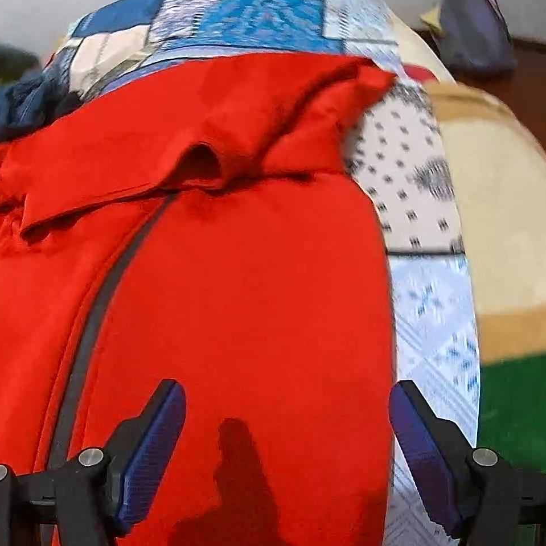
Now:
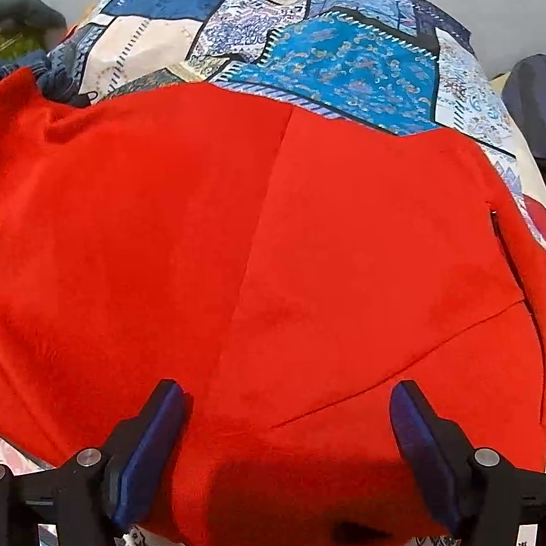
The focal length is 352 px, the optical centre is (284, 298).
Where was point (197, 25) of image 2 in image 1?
[146, 28]
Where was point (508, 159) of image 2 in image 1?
[389, 46]
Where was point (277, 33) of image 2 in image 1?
[200, 16]
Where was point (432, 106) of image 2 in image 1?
[320, 28]
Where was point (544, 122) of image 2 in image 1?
[483, 35]
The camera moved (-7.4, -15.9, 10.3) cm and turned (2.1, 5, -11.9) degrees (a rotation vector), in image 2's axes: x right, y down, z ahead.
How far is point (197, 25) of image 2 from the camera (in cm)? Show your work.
Same point in image 1: (146, 28)
Lens distortion: too large to triangulate
Depth by eye ≈ 41.7 cm
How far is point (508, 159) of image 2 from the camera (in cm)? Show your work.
Same point in image 1: (389, 46)
Lens distortion: too large to triangulate
Depth by eye ≈ 33.3 cm
